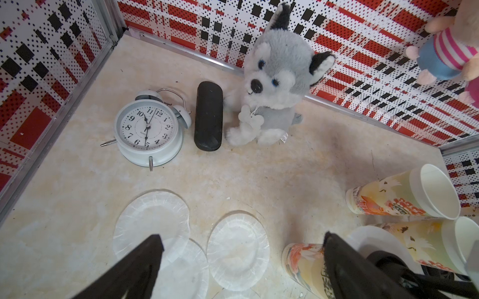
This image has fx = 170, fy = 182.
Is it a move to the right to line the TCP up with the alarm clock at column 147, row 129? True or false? False
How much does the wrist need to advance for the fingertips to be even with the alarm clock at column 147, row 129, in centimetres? 22.1
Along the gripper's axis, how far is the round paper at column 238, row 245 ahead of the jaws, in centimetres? 14.7
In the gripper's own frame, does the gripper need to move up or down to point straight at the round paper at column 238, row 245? down
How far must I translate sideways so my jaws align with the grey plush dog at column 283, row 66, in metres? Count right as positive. +0.059
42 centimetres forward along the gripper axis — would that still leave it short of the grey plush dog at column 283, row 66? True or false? False
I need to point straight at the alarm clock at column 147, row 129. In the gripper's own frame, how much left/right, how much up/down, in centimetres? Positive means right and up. -17.0, -2.0
